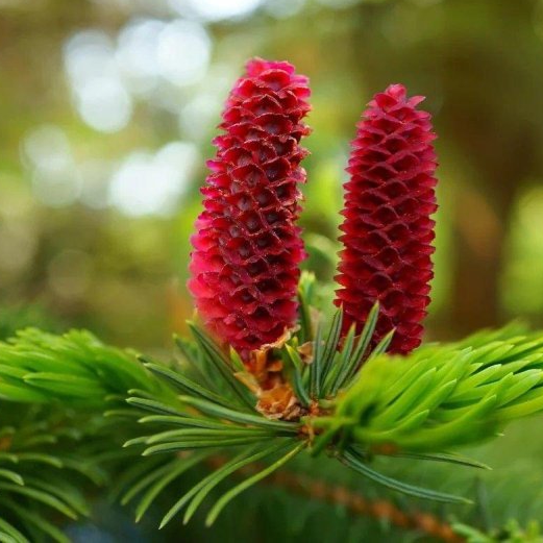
(1) How long is the red pine cone seen at <252, 211> at its longest point?
Solution: About 2.0 in.
(2) I'm curious how wide the red pine cone seen at <252, 211> is.
Solution: Best guess: 0.6 in.
(3) How far is the red pine cone seen at <252, 211> from me, looking through this camera?
Solution: 7.5 in.
